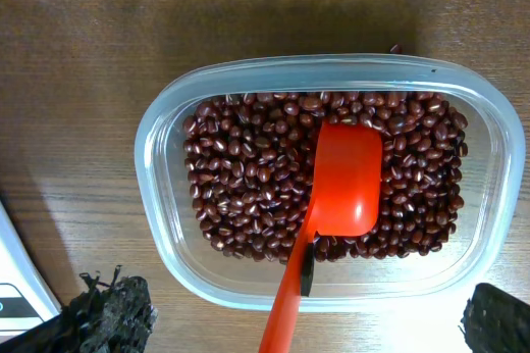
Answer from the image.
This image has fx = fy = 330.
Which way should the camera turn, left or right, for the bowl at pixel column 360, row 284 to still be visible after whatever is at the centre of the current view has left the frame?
right

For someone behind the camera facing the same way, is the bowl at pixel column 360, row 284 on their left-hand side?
no

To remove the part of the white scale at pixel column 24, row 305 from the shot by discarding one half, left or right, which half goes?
left

